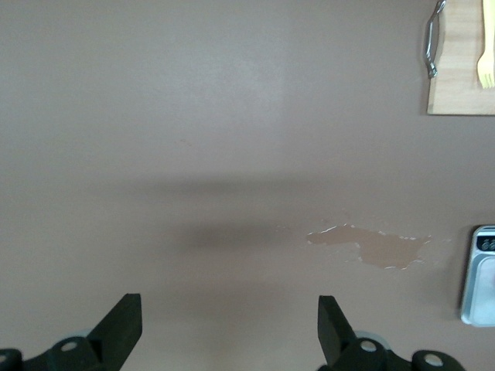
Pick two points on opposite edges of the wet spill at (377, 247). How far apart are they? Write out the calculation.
True size ≈ 22.0 cm
Endpoints: (307, 237), (418, 254)
Size in the image = √((418 - 307)² + (254 - 237)²) = 112 px
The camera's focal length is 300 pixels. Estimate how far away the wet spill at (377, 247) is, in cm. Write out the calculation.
Distance from the camera = focal length · true size / size in the image = 300 · 22.0 / 112 = 58.9 cm
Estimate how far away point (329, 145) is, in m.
0.512
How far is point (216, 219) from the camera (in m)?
0.526
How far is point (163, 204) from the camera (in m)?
0.514
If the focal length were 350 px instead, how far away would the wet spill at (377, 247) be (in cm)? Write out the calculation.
Distance from the camera = focal length · true size / size in the image = 350 · 22.0 / 112 = 68.8 cm
